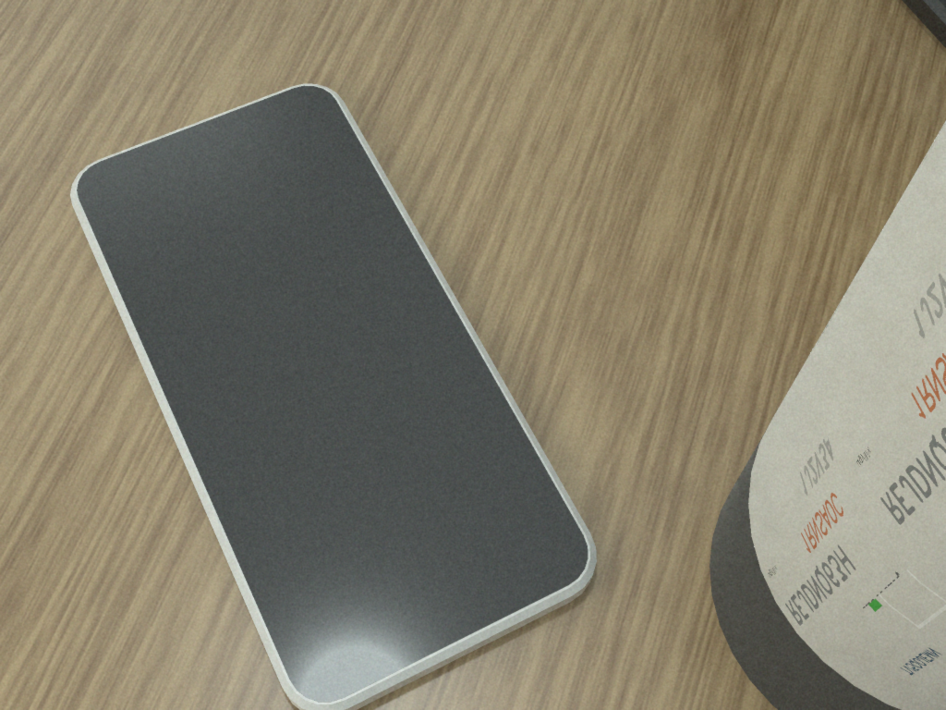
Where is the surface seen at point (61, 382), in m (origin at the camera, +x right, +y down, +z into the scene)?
(-0.097, 0.006, 0.295)

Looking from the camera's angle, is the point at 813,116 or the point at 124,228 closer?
the point at 124,228

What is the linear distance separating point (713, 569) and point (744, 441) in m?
0.034

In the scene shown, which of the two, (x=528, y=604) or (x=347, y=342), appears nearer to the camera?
(x=528, y=604)

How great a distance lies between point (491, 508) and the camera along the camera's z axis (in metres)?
0.275

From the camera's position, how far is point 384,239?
1.000 ft

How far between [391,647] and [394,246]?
9.7 cm

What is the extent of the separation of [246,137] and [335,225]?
0.115ft

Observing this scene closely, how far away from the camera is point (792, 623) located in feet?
0.759

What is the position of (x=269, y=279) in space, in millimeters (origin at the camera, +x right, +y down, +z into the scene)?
(-48, -18, 299)

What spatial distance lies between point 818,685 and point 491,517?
0.249ft

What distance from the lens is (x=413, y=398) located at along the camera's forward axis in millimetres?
286

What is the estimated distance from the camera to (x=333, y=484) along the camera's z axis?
0.276m

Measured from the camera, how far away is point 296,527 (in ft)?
0.891

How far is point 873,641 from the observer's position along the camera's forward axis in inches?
8.21

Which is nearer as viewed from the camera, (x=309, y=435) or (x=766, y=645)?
(x=766, y=645)

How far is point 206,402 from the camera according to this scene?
0.284 metres
